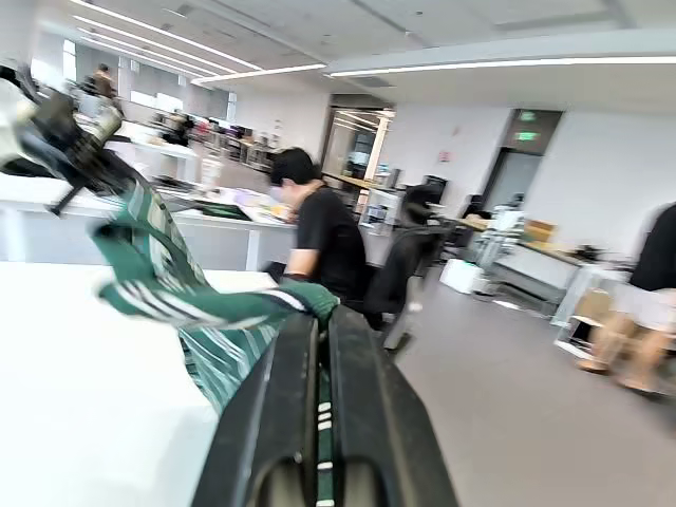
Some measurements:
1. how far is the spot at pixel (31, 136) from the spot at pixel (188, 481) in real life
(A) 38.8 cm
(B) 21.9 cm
(A)
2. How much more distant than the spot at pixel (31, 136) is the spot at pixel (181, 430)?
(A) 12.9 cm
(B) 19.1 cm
(A)
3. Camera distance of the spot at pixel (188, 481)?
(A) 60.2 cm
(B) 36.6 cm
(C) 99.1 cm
(B)
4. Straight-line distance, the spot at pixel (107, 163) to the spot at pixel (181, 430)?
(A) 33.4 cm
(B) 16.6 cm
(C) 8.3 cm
(A)
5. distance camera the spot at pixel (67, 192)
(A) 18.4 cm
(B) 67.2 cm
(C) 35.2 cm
(C)
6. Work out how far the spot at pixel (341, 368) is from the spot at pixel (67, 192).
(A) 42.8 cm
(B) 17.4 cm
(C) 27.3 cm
(A)
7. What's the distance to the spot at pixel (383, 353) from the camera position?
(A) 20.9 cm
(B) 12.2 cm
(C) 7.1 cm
(C)
